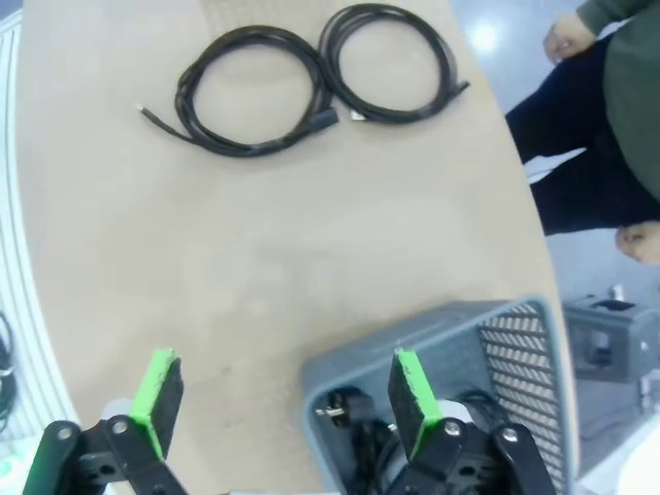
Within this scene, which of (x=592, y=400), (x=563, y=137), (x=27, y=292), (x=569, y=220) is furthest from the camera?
(x=592, y=400)

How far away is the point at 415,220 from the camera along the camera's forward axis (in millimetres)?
395

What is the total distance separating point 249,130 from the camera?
1.217 feet

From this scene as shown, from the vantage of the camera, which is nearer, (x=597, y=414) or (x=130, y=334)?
(x=130, y=334)

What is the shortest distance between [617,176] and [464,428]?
2.242 ft

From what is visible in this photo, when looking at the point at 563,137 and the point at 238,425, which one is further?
the point at 563,137

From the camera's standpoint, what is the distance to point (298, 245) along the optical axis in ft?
1.225

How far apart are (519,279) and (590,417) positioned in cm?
162.1

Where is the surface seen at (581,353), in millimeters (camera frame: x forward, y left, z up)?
(1374, -1113, -428)

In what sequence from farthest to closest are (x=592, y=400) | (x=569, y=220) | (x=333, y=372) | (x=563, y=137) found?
(x=592, y=400), (x=569, y=220), (x=563, y=137), (x=333, y=372)

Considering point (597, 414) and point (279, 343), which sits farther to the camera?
point (597, 414)

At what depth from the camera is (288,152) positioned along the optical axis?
1.235 ft

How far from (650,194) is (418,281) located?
468mm

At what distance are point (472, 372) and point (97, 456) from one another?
39.7cm

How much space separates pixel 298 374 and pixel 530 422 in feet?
0.830

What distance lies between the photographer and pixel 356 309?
0.380 m

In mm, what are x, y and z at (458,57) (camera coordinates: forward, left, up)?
(419, -165, 257)

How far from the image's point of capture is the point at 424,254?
15.56 inches

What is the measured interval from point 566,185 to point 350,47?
576mm

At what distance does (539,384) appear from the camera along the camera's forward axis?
30.7 cm

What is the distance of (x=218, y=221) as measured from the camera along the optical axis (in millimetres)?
361

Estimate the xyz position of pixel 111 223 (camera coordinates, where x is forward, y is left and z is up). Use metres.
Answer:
(0.342, 0.225, 0.035)

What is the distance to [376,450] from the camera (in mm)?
336
